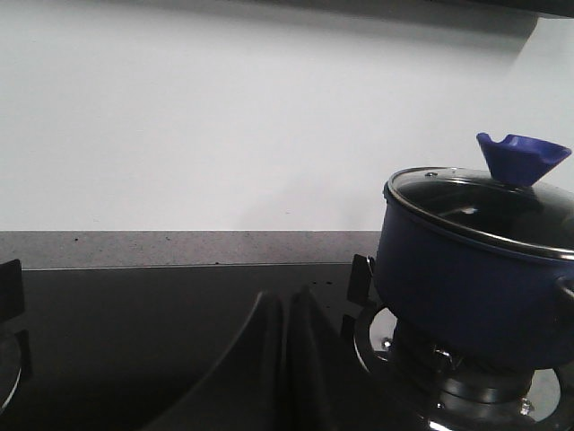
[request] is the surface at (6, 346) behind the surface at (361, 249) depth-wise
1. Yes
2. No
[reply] 2
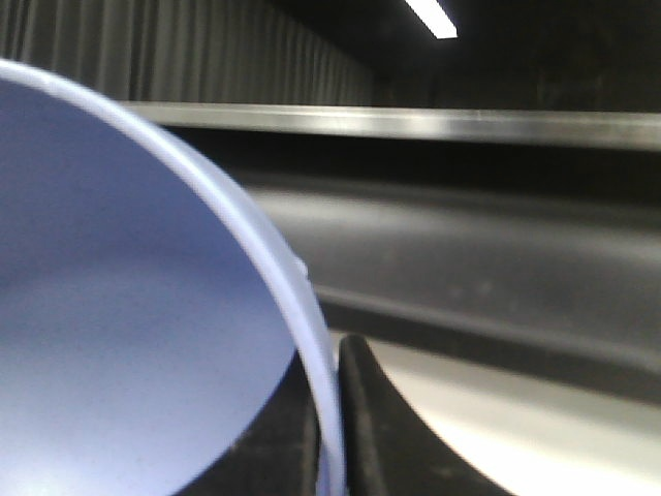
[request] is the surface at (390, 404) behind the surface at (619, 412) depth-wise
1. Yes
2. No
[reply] 2
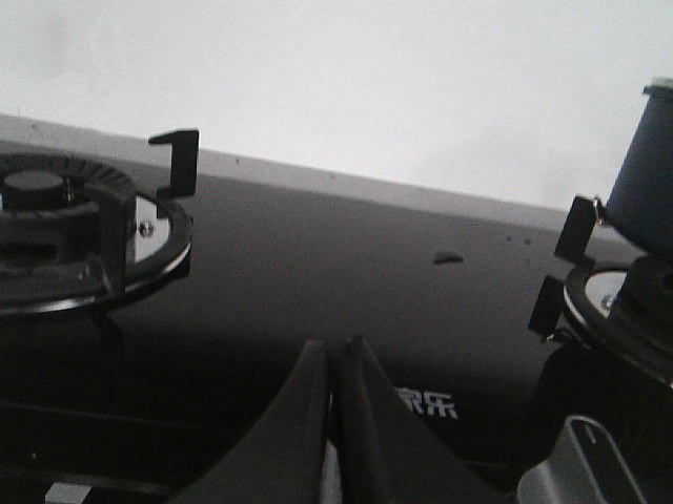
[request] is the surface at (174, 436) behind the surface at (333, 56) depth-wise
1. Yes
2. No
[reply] 2
